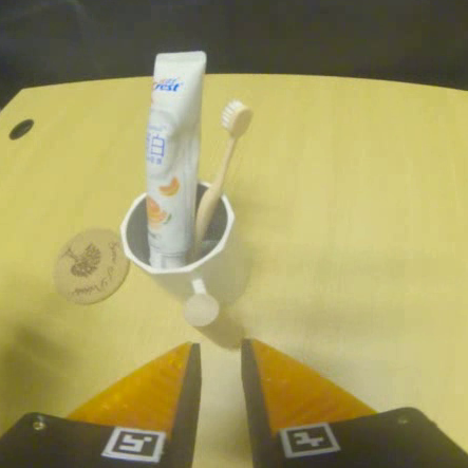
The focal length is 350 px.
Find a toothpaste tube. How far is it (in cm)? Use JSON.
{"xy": [173, 142], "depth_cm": 17.9}
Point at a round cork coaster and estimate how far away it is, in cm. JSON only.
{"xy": [91, 265], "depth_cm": 32.0}
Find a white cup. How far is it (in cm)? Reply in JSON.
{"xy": [224, 259], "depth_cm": 20.2}
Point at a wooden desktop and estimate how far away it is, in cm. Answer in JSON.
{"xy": [441, 246], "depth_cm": 25.0}
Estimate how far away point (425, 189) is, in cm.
28.9
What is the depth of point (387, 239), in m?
0.271
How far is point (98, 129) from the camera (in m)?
0.480
